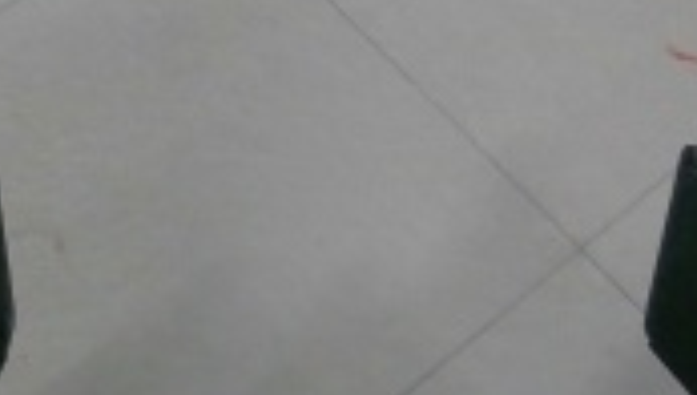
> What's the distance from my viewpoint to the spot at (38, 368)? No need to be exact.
122 millimetres
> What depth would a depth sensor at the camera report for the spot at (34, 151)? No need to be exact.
138 millimetres
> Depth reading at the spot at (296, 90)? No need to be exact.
147 millimetres
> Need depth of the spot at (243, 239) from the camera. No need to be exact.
134 millimetres
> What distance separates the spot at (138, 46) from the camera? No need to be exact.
148 millimetres
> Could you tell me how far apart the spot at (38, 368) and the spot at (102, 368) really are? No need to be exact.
9 millimetres
